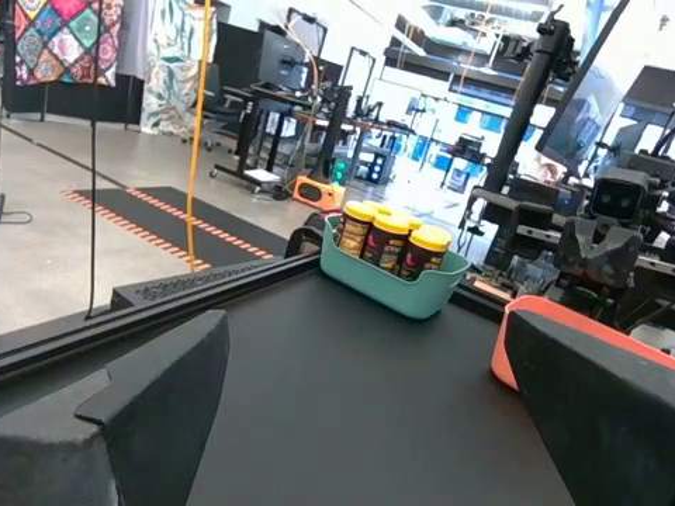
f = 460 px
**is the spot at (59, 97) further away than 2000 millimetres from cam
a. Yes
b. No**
a. Yes

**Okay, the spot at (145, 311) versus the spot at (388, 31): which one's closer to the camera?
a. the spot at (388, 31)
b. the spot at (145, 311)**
b. the spot at (145, 311)

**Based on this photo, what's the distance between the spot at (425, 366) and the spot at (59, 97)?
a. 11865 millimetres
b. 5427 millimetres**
b. 5427 millimetres

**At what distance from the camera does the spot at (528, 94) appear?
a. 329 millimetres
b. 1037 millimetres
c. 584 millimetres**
b. 1037 millimetres

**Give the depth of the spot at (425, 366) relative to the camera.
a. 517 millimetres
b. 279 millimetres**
a. 517 millimetres

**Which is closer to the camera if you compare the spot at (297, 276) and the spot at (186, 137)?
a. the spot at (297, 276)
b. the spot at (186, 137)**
a. the spot at (297, 276)

